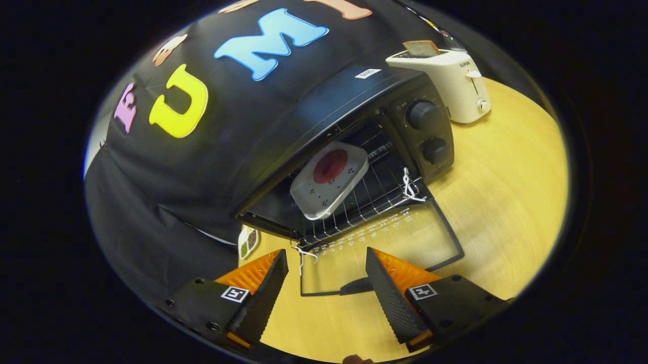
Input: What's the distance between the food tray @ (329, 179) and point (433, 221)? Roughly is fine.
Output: About 0.19 metres.
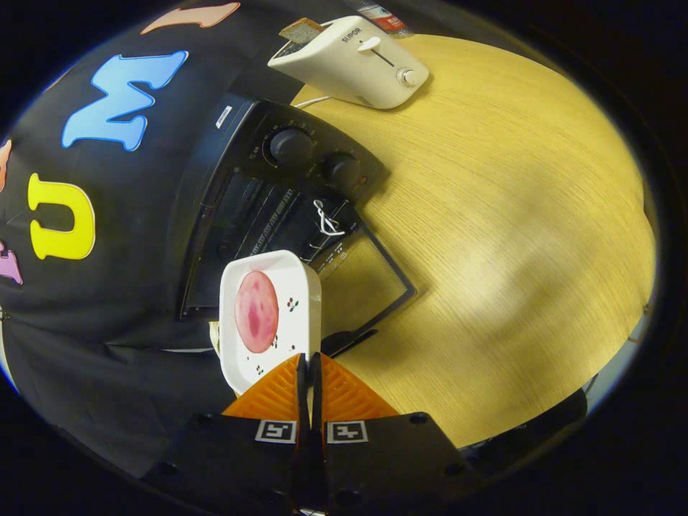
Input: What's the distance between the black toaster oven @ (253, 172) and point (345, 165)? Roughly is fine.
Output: About 0.08 metres.
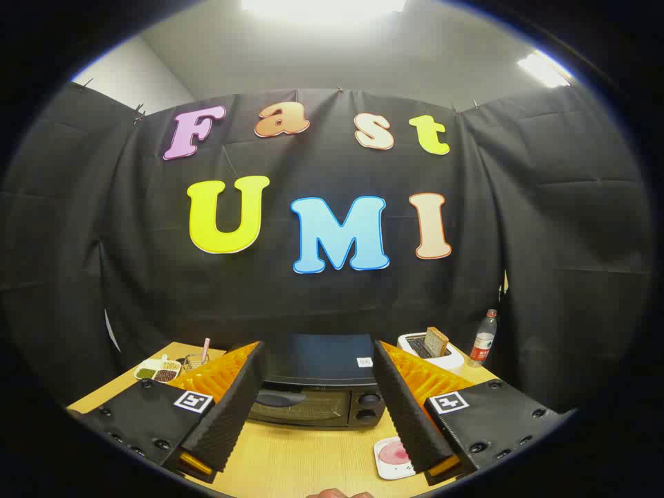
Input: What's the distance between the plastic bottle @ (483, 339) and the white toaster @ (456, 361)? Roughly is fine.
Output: About 0.26 metres.
